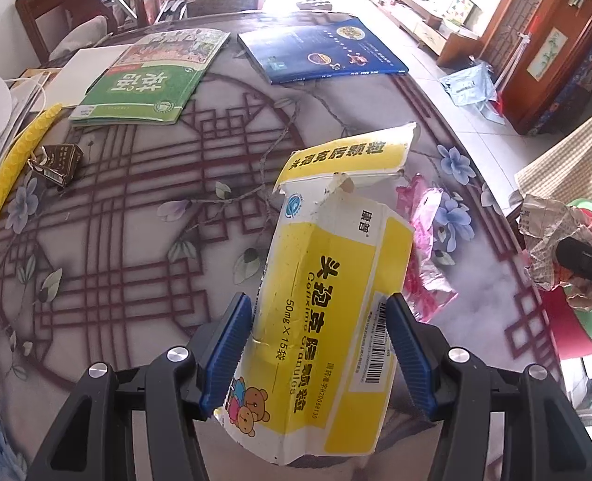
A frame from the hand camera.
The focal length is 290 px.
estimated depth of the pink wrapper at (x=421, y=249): 0.229 metres
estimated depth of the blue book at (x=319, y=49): 0.400 metres
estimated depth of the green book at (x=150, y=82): 0.323 metres
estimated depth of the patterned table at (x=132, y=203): 0.256 metres
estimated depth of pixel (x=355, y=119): 0.337 metres
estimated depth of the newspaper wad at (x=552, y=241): 0.126 metres
